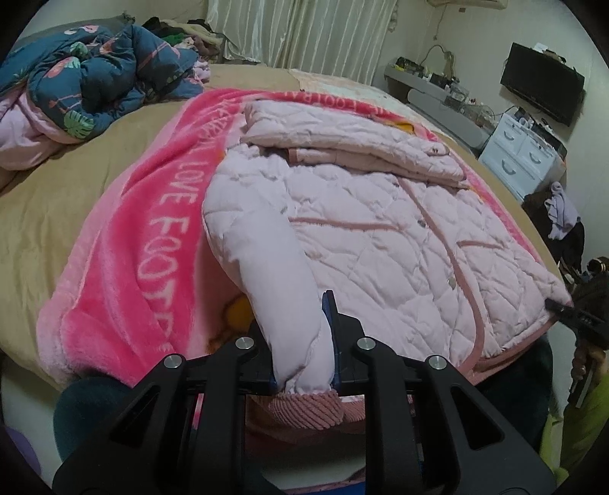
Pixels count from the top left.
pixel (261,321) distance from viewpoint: 8.3 cm
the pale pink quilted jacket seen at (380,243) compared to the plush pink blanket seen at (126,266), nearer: the plush pink blanket
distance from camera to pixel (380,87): 252.6 cm
